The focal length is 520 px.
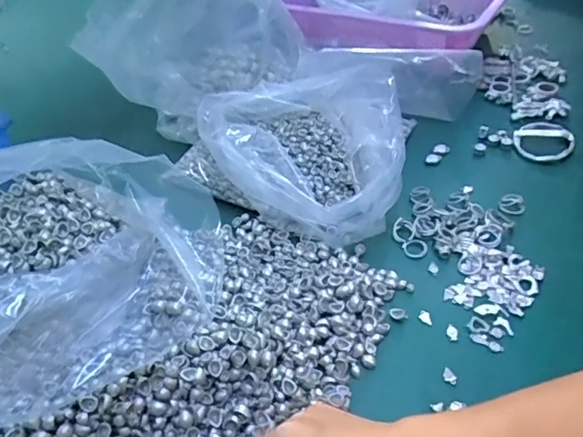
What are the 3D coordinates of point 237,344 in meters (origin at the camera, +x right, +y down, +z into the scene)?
(-0.039, 0.092, 0.378)

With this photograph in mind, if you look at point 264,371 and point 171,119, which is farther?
point 171,119

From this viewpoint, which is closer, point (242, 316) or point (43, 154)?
point (242, 316)

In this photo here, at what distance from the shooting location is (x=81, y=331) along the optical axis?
0.394 meters

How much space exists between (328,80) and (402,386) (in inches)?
12.46

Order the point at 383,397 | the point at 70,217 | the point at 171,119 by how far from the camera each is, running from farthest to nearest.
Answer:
the point at 171,119 → the point at 70,217 → the point at 383,397

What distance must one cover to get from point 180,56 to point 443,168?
34.4cm

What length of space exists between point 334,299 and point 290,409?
3.70 inches

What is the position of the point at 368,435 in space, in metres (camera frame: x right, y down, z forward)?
(0.044, 0.124, 0.294)

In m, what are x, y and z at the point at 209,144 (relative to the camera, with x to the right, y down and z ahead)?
(-0.080, -0.072, 0.498)

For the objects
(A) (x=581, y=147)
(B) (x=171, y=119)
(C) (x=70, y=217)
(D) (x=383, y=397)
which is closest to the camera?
(D) (x=383, y=397)

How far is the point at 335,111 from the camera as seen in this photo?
0.552m

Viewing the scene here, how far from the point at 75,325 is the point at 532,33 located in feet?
2.029

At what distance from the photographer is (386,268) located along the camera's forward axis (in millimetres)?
456

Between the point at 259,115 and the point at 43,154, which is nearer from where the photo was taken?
the point at 43,154

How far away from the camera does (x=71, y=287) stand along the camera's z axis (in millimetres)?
393

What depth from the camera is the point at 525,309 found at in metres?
0.411

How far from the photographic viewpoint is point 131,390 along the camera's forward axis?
1.162 feet

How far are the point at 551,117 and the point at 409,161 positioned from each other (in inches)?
6.28

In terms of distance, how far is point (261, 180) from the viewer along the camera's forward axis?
1.600ft

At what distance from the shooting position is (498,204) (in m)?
0.485

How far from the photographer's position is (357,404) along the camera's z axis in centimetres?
37.1

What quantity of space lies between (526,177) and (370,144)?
16.3cm
